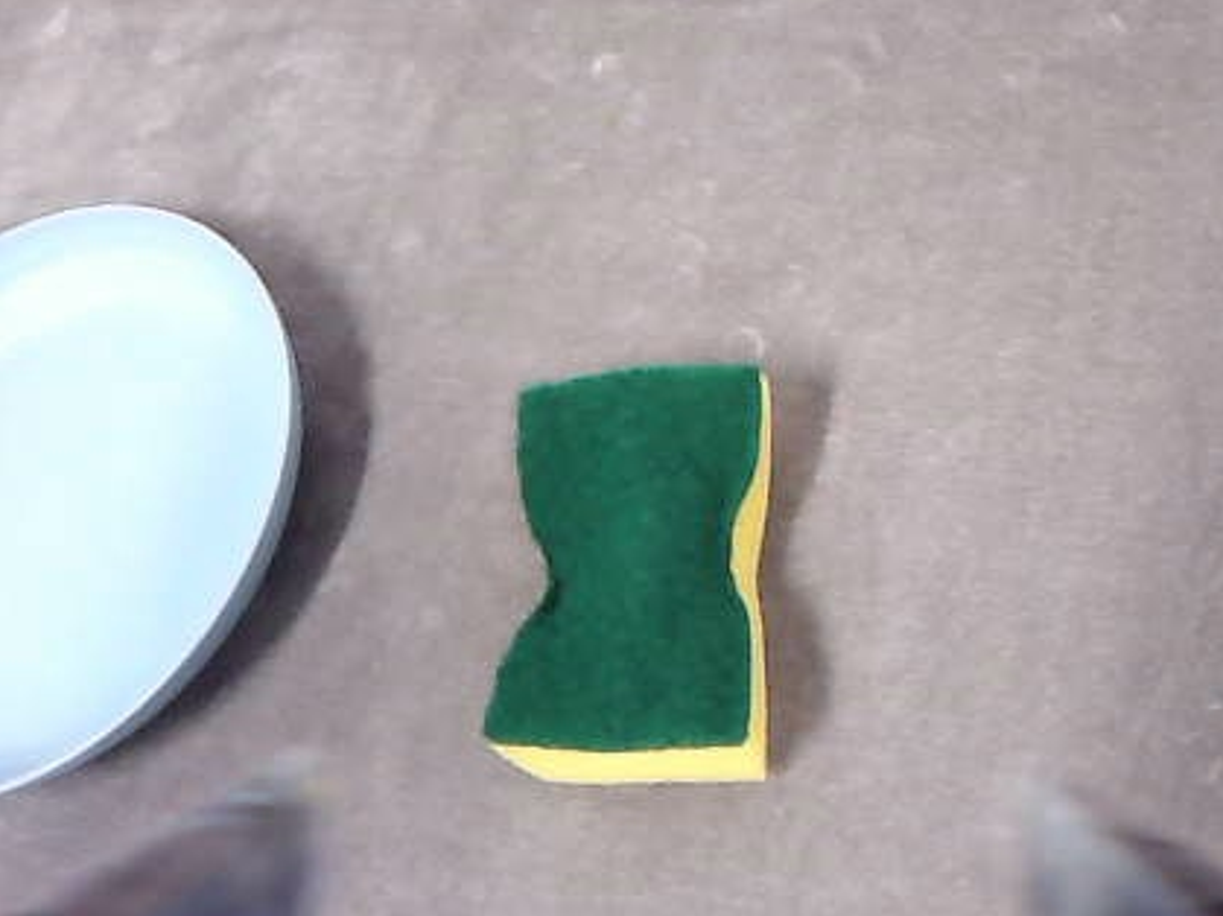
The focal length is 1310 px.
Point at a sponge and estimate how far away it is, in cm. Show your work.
Pixel: (631, 675)
Edges: (625, 780), (630, 372)
Size in pixels = √((630 - 625)² + (780 - 372)²) = 408 px
Physical size ≈ 10.3 cm
Distance = focal length · physical size / size in pixels = 1310 · 10.3 / 408 = 33.1 cm
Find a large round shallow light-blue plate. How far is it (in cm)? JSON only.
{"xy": [36, 488], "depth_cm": 43.1}
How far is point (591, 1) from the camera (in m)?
0.441
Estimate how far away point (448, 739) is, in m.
0.357
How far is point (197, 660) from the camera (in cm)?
36.4
